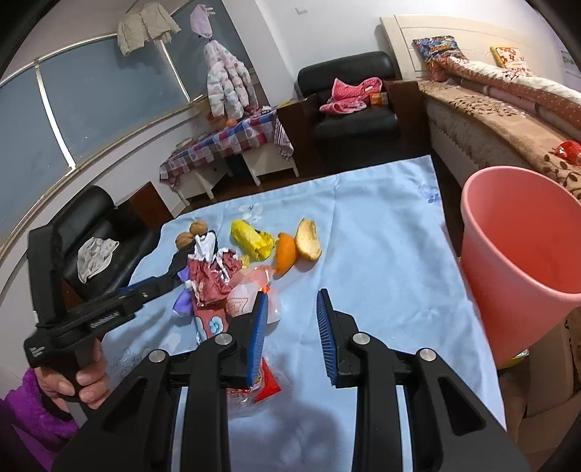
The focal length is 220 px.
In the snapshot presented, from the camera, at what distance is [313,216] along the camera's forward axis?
1.060 ft

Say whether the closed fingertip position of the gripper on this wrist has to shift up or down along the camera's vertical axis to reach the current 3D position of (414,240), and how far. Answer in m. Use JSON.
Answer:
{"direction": "up", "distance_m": 0.035}

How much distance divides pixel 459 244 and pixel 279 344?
860 millimetres

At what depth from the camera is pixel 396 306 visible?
177 millimetres

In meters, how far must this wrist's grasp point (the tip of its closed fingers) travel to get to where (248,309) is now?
0.07

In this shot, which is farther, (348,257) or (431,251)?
(348,257)

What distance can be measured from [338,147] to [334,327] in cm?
141.3

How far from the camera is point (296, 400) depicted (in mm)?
144

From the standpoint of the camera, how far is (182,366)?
6.5 cm

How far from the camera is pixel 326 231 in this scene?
0.29m

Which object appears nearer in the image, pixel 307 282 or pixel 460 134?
pixel 307 282

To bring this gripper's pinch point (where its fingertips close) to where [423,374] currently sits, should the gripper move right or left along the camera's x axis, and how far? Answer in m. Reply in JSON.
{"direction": "right", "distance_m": 0.043}

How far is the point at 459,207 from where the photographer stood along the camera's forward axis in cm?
84.0

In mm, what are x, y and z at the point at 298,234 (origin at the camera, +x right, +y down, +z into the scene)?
(8, -6, 277)

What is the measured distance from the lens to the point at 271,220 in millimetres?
352

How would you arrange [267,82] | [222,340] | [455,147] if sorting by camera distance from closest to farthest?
[222,340], [455,147], [267,82]

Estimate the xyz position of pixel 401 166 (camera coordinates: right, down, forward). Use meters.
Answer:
(0.178, -0.119, 0.318)

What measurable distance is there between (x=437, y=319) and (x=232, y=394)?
0.18 meters

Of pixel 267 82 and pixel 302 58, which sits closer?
pixel 302 58

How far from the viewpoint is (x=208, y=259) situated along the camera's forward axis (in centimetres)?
23.0

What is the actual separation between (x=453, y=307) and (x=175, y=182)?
89.67 inches

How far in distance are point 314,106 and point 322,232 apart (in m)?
1.44

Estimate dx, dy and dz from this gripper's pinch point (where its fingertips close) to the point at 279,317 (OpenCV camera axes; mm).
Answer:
(-12, 36, 71)

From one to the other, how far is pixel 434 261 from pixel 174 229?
1.567 feet

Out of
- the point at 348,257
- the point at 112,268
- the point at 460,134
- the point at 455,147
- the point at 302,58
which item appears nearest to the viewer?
the point at 348,257

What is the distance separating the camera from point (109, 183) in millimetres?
1340

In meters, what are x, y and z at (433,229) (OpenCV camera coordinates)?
(0.158, -0.011, 0.213)
